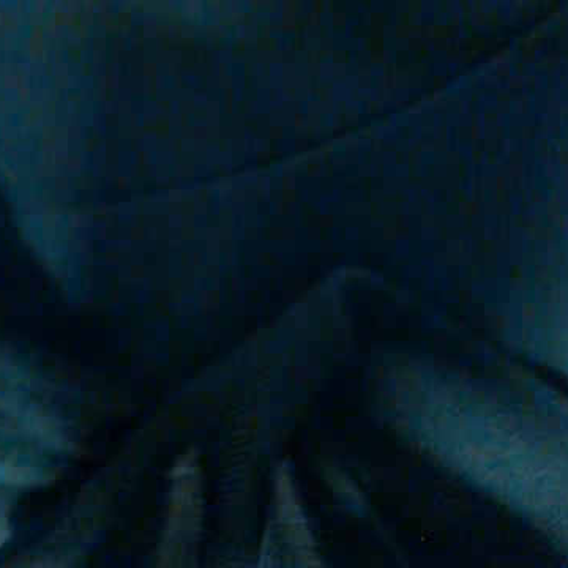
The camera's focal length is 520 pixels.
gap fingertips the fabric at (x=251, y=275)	3.6 centimeters.
